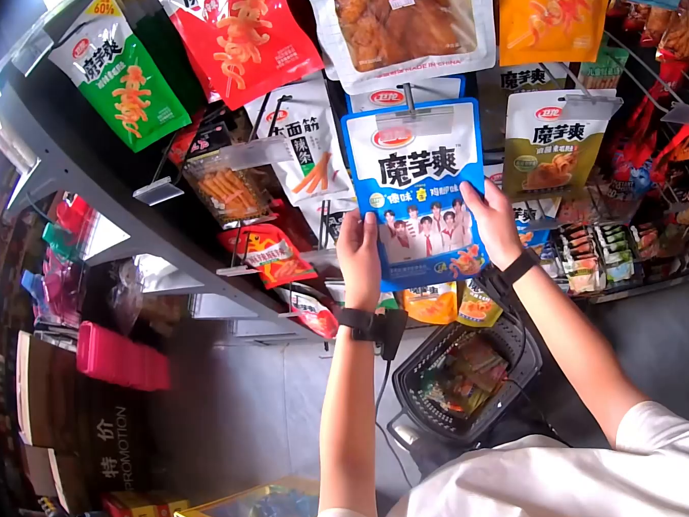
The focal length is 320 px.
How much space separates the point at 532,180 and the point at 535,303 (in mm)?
229

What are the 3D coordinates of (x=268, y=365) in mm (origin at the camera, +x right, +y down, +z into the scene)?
(-463, 600, 1711)

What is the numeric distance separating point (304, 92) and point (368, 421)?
46.3 cm

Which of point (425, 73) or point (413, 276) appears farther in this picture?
point (413, 276)

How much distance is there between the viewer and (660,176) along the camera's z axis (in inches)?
16.91

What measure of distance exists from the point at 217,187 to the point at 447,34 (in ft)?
1.553

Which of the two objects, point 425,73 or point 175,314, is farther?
point 175,314

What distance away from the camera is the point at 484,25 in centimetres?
23.8

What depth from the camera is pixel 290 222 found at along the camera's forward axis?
794 millimetres

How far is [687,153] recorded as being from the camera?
0.425 meters

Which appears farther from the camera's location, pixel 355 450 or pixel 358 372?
pixel 358 372

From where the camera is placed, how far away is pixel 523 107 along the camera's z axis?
0.326 m

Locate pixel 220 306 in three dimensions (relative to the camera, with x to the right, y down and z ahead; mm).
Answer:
(-567, 211, 1331)

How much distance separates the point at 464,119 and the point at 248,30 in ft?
0.946

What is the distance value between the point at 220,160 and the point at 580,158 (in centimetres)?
61.6

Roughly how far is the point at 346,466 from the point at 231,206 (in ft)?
1.655

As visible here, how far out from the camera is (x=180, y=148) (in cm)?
49.4

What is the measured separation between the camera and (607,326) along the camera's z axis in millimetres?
1159

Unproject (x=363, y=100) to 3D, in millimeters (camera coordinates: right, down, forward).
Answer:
(17, -231, 421)

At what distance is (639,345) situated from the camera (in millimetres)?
1017

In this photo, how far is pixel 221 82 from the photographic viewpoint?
0.341 meters
